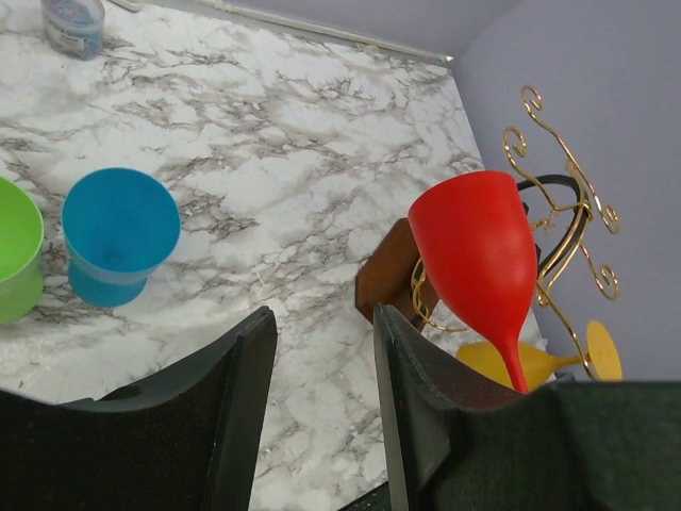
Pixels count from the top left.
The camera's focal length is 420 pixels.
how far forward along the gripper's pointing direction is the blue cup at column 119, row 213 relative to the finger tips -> 187 mm or so.
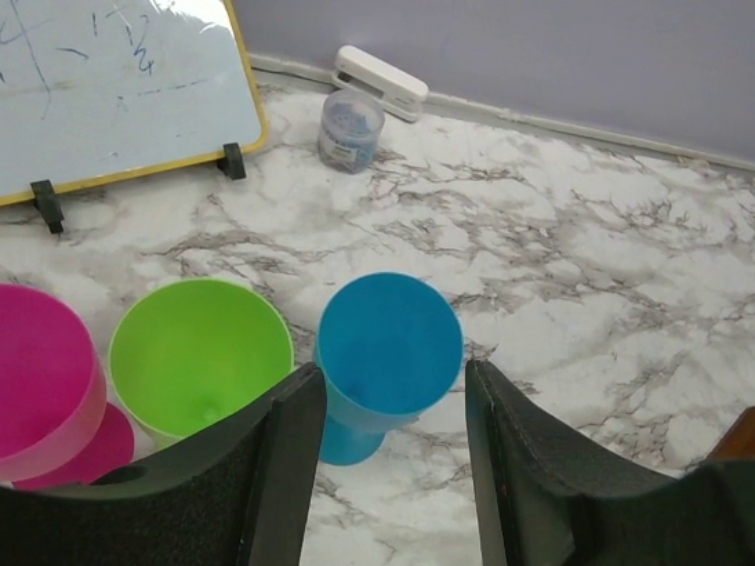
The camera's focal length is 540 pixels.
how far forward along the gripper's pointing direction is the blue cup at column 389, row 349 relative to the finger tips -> 113 mm or so.
